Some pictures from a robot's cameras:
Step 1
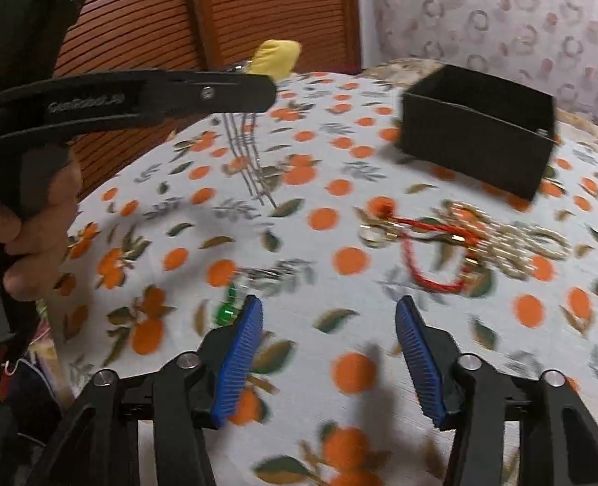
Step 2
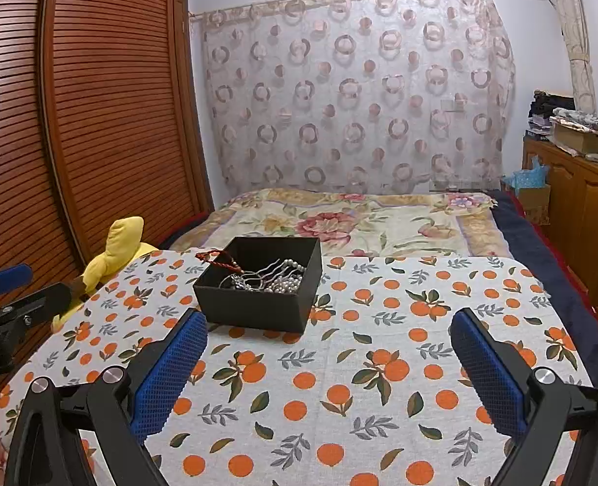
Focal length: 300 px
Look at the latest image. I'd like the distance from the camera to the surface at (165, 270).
Approx. 494 millimeters.
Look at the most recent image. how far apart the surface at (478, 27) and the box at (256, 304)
Approx. 2239 millimeters.
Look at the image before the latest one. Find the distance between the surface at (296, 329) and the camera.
Approx. 152 millimeters.
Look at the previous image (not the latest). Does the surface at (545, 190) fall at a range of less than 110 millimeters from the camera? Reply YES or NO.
NO.
